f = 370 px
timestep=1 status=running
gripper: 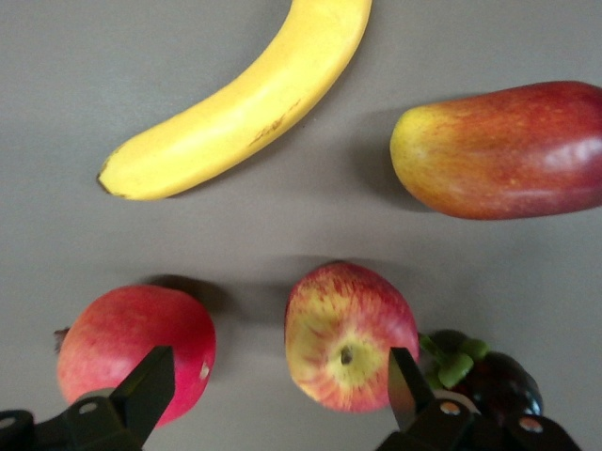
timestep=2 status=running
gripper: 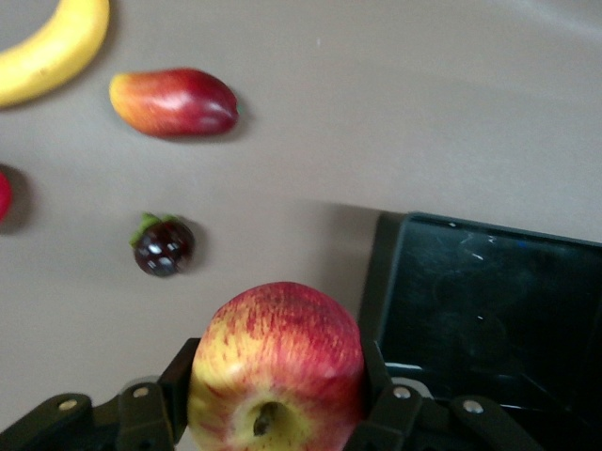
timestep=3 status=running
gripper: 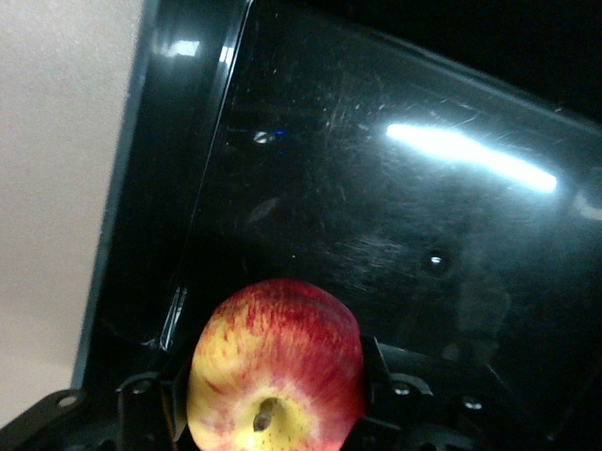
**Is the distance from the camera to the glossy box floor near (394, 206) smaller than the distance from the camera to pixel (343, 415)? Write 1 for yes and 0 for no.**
0

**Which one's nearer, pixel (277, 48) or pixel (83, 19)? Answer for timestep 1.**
Pixel (277, 48).

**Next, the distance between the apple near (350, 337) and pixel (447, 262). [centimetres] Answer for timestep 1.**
Approximately 9.2 cm.

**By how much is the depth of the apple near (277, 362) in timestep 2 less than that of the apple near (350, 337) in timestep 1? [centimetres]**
5.6 cm.

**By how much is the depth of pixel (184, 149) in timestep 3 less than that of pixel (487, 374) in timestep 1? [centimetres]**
2.9 cm.

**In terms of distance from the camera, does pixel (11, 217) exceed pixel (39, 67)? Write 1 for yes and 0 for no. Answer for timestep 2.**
1

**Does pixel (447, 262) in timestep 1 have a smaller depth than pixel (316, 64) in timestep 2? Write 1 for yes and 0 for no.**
1

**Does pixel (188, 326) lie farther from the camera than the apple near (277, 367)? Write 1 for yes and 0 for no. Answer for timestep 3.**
1

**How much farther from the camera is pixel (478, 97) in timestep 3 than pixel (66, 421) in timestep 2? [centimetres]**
9.9 cm.

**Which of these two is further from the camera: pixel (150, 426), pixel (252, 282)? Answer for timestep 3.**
Pixel (252, 282).

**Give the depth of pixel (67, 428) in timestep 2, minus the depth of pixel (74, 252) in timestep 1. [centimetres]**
-13.3 cm.

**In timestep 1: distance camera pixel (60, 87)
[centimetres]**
Approximately 21.0 cm.

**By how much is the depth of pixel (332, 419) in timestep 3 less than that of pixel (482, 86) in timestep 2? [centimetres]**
28.4 cm.

